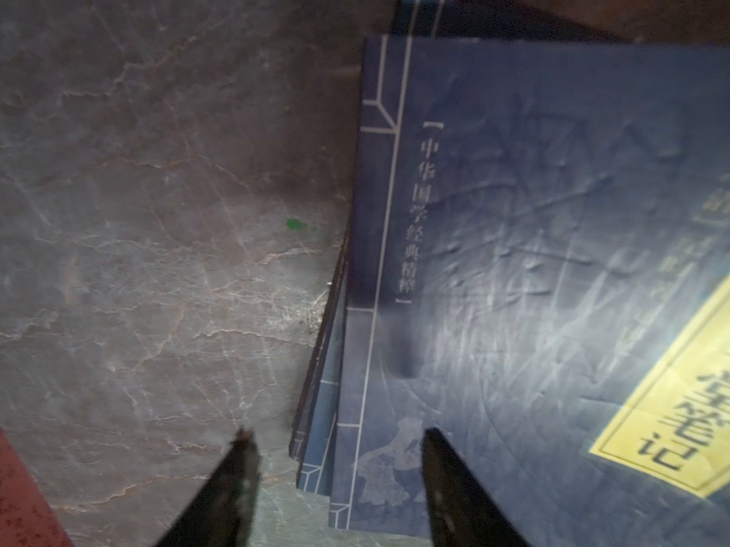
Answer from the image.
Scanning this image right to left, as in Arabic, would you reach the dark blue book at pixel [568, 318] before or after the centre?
before
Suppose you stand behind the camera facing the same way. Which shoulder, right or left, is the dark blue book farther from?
left
